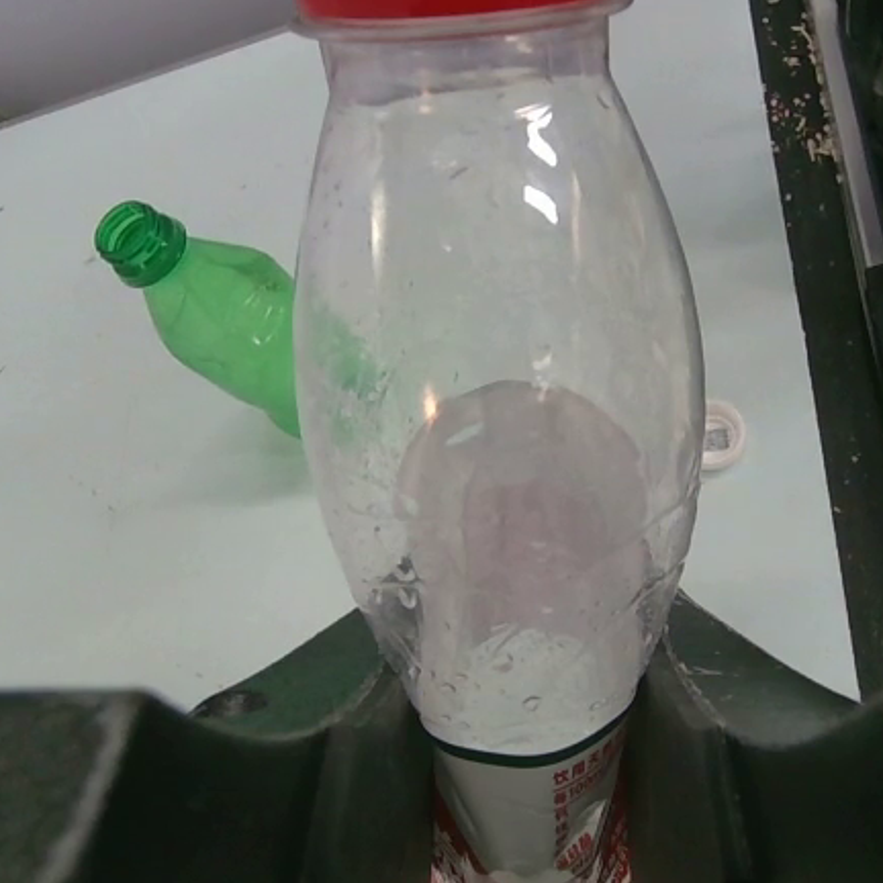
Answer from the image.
> To get the green cap at pixel (140, 240) sliding away from the red cap at pixel (340, 1), which side of it do I hit, left or right, camera view?
Right.
> To look directly at the green bottle at pixel (217, 297), should a person facing the camera head-on turn left or right?
Right.
> Suppose someone stood far beyond both objects, looking straight back toward the camera. Which would be nearer to them, the red cap at pixel (340, 1) or the green cap at pixel (140, 240)?
The green cap.
> If each half of the frame held a separate inventory, which half's inventory, left or right, would be missing the green bottle at pixel (217, 297)?
Right.
> If a laser pointer's dot moved from the red cap at pixel (340, 1) to the green cap at pixel (140, 240) on a screen displaying this picture, would it travel right or left?
Left.
> To get the red cap at pixel (340, 1) sharp after focusing on the green bottle at pixel (217, 297), would the focus have to move closer in?
Yes.
